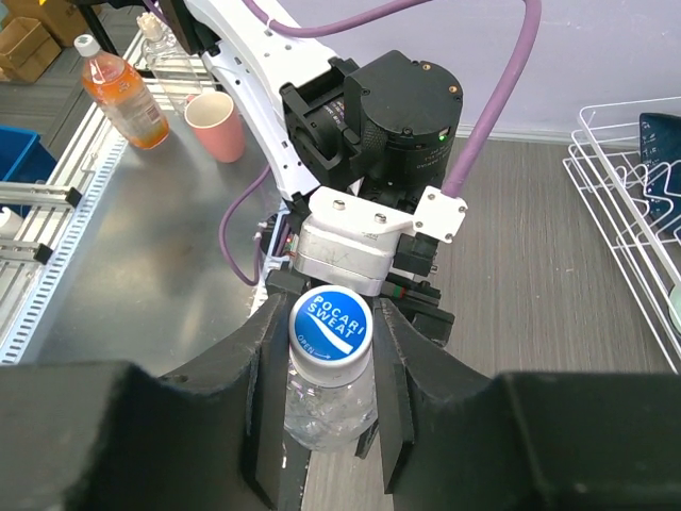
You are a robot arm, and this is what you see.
depth at the surface at (148, 269) ... 677 millimetres
farther from camera (the surface at (5, 190) vs the surface at (628, 305)) ... The surface at (5, 190)
estimated depth of the surface at (636, 181) ... 641 millimetres
